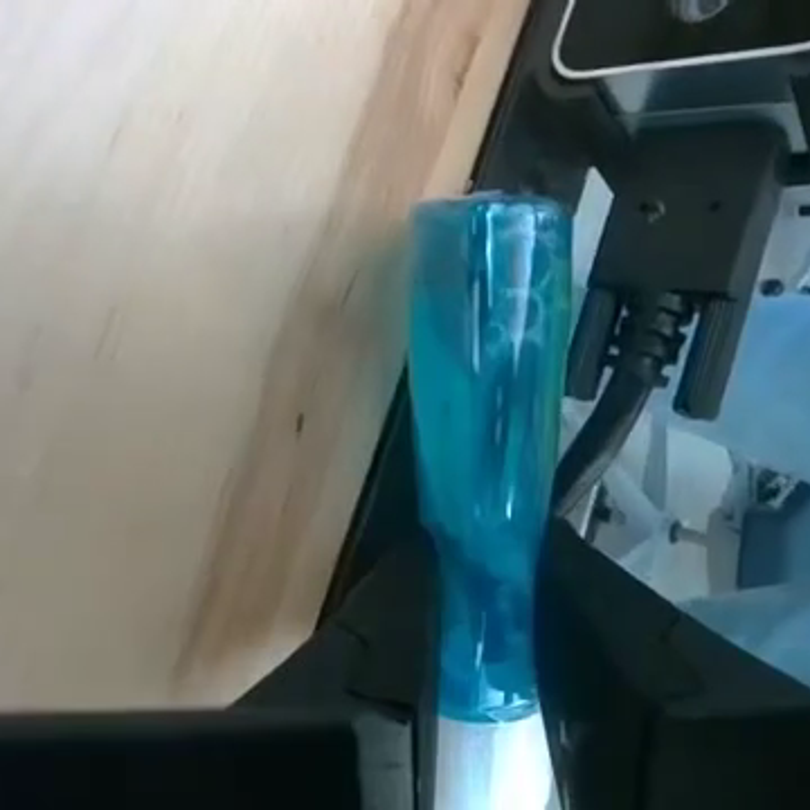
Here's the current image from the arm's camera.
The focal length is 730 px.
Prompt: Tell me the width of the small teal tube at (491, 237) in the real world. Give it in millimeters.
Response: 16 millimetres.

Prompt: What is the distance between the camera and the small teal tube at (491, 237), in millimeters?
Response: 77 millimetres.

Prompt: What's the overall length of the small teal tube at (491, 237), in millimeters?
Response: 63 millimetres.

